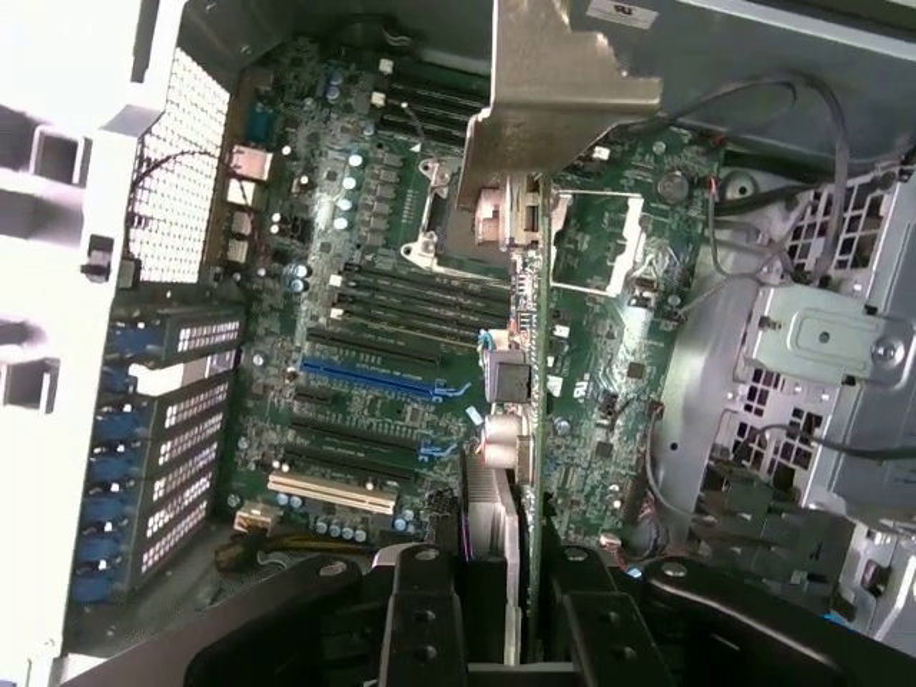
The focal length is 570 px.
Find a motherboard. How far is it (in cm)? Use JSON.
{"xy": [387, 307], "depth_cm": 37.3}
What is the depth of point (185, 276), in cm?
31.9
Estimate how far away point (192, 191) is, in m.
0.304
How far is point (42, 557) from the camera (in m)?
0.236
